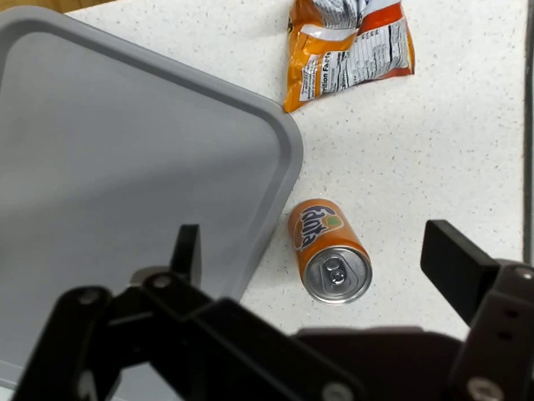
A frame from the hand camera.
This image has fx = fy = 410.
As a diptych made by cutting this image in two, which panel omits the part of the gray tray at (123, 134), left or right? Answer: right
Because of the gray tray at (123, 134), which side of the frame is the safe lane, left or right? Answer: right
